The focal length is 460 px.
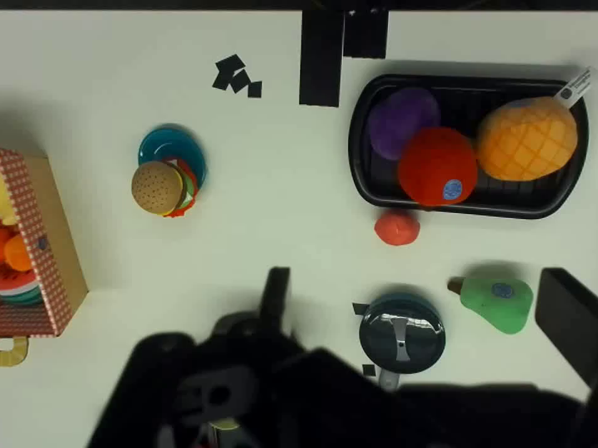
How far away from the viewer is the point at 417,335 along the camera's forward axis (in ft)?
1.94

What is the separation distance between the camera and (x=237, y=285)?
0.67 meters

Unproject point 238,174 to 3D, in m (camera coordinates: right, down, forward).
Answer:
(-0.081, -0.066, 0.616)

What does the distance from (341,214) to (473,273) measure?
187 mm

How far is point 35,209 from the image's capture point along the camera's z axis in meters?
0.65

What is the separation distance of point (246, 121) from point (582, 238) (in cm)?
43.5

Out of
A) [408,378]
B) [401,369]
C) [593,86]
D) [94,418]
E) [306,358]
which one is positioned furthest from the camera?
[94,418]

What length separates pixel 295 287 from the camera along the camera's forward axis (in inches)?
25.58

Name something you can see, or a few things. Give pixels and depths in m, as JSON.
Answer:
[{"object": "table", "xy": [272, 236], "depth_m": 0.632}, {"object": "green pear", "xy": [498, 303], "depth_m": 0.522}]

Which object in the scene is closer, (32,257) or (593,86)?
(593,86)

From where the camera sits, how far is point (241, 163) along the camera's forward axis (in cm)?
61.0

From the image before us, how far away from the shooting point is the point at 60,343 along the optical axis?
799mm

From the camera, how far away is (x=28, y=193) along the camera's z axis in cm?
64.1

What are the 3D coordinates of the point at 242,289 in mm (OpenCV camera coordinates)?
(-82, 95, 673)

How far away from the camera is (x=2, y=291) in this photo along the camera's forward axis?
723 millimetres

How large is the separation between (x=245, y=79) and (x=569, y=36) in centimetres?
36.5

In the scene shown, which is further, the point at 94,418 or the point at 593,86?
the point at 94,418

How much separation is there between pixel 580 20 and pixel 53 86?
0.65 meters
